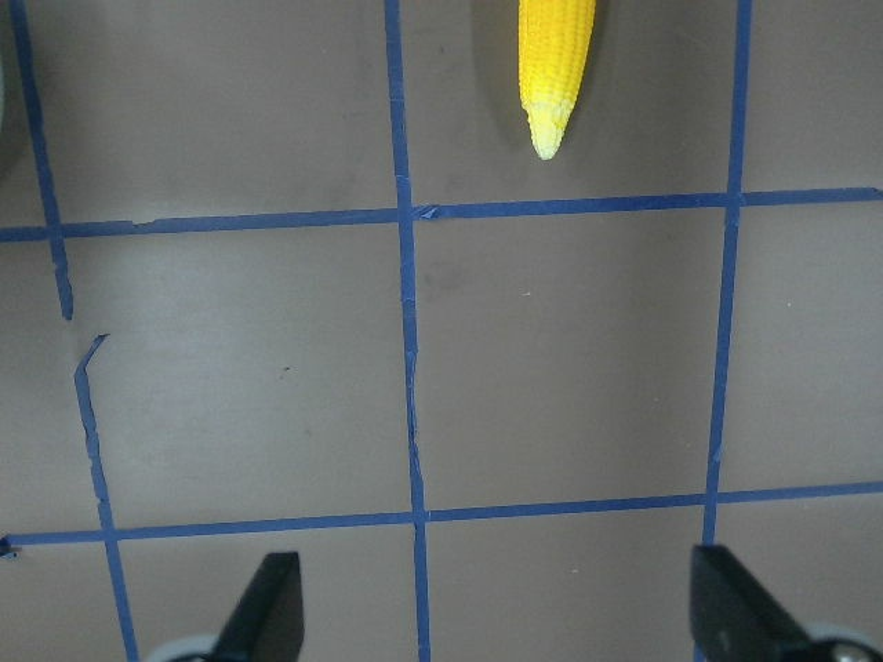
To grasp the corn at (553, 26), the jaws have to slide right.
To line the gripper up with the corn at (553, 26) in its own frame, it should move 0.053m right and 0.220m up.
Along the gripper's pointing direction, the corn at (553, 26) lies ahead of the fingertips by 0.254m.
